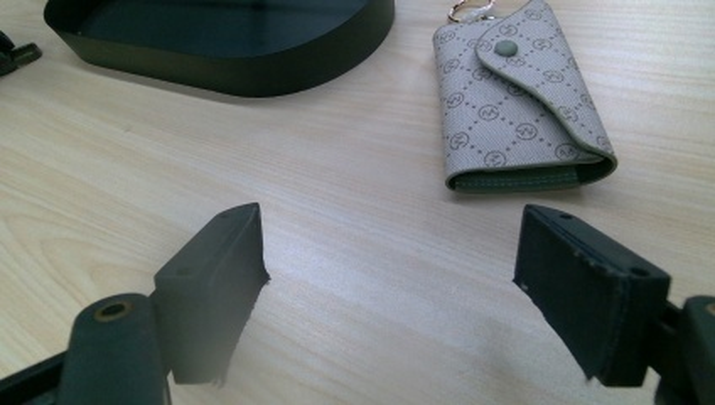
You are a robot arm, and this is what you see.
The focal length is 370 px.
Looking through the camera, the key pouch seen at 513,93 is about 161 mm away.
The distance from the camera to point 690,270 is 131 mm.
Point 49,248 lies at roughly 192 mm from the camera.
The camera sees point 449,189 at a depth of 167 mm.
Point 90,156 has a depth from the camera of 227 mm.
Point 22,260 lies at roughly 190 mm from the camera.
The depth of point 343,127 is 201 mm.
